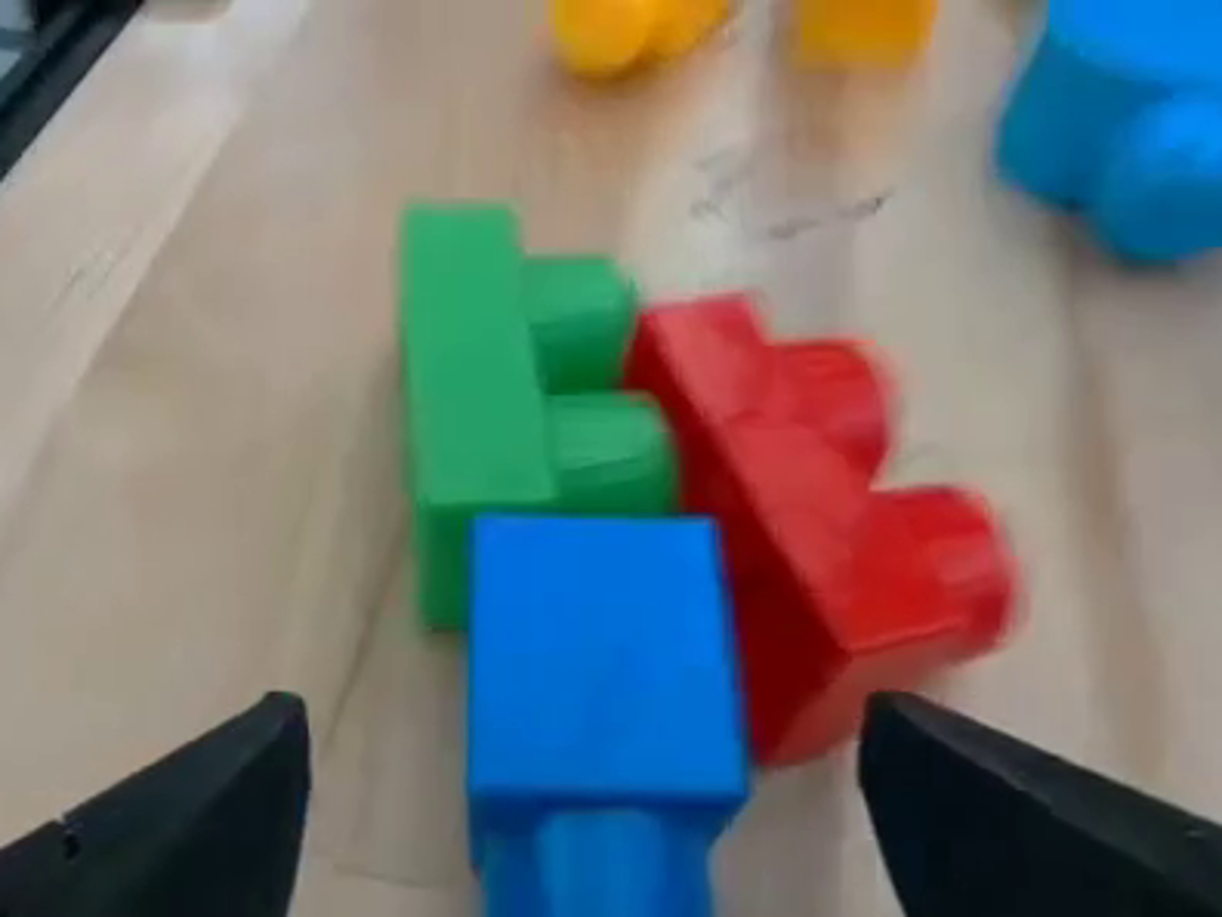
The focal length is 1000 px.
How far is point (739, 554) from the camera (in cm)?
13.3
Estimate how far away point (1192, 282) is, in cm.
19.9
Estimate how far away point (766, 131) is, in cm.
22.8
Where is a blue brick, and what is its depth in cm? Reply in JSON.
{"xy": [609, 745], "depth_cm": 11.0}
